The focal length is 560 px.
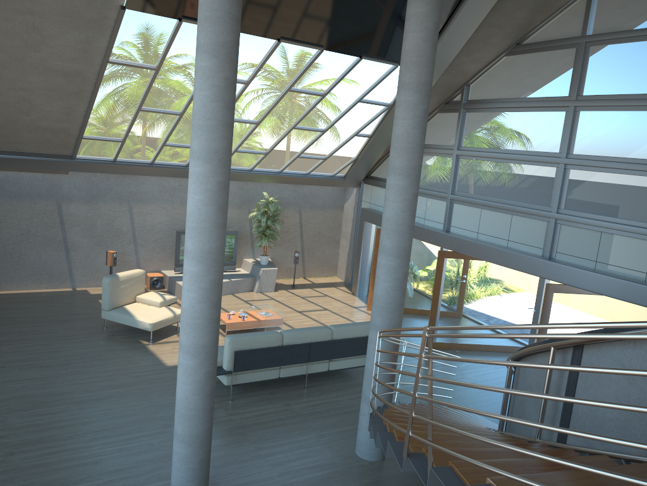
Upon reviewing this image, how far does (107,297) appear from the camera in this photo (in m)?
10.2

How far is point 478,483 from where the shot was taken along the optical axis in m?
2.75

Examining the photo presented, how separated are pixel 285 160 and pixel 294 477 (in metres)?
8.03

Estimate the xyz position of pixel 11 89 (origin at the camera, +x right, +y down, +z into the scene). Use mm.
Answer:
(-4848, -2382, 8711)

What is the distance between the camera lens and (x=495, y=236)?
402 inches

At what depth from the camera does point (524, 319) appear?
11.2 m

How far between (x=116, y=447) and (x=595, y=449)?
530 centimetres

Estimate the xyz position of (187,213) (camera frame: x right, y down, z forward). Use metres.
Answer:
(-1.26, -0.27, 5.20)

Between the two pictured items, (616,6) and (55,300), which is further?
(55,300)

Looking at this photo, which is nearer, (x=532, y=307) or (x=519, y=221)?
(x=519, y=221)

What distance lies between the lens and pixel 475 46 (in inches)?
380

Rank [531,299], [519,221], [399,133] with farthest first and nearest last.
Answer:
[531,299] → [519,221] → [399,133]

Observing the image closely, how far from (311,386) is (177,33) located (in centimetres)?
561

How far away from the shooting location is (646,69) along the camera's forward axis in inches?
310

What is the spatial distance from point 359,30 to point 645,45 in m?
4.08

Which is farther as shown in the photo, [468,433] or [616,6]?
[616,6]

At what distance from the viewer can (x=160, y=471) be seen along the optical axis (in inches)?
244

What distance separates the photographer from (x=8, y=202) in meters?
11.8

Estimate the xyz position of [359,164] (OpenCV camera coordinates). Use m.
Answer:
(0.89, -1.92, 13.65)

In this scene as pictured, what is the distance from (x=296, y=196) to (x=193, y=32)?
7.53 meters

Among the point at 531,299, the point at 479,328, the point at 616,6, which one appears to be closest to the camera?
the point at 479,328

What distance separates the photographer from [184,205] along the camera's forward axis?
13.7 m

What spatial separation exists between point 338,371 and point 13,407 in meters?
4.82
